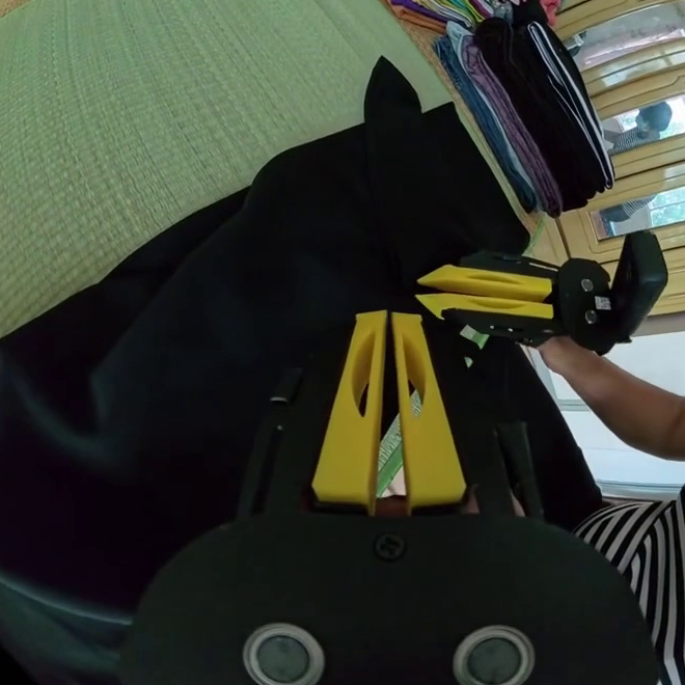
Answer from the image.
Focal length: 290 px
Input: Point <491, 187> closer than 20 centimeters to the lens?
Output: no
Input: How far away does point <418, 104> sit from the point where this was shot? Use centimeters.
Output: It's roughly 34.1 centimeters from the lens.
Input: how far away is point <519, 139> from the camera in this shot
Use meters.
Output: The camera is 0.432 meters from point <519, 139>.
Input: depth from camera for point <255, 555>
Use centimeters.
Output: Depth: 4.9 centimeters.
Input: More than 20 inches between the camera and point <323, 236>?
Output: no
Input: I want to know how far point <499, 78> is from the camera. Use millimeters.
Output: Approximately 365 millimeters.
